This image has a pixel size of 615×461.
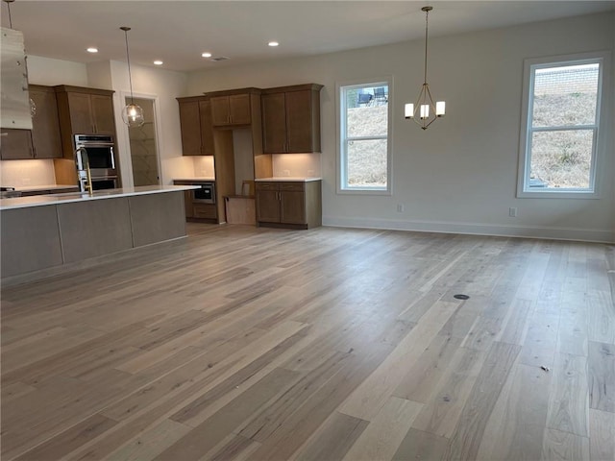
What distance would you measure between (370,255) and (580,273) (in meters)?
2.30

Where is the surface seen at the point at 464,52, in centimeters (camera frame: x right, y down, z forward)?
(235, -266, 652)

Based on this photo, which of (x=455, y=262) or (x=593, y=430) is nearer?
(x=593, y=430)

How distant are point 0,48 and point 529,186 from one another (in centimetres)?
636

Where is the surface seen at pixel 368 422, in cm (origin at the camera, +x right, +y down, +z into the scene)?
(30, 93, 211)

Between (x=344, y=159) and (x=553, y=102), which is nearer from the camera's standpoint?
(x=553, y=102)

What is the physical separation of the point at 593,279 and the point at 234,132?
263 inches

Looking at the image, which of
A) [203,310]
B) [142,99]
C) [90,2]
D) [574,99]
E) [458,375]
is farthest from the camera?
[142,99]

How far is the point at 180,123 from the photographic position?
9.04 meters

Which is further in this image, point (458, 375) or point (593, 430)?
point (458, 375)

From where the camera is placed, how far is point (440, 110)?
5.68m

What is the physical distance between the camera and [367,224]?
771 cm

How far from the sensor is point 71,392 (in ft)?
8.03

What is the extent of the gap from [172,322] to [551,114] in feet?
18.9

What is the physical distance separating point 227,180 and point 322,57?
298 cm

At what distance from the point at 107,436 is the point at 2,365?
124cm

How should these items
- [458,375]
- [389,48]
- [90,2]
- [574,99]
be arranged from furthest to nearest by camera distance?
[389,48] > [574,99] > [90,2] > [458,375]

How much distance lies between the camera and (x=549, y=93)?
613 centimetres

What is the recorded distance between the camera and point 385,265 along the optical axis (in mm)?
5070

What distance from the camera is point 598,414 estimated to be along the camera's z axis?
6.97 ft

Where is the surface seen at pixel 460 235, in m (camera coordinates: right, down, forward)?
(2.38, 0.08, 6.76)

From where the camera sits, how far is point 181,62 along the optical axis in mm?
8125

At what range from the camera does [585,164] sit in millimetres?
6016
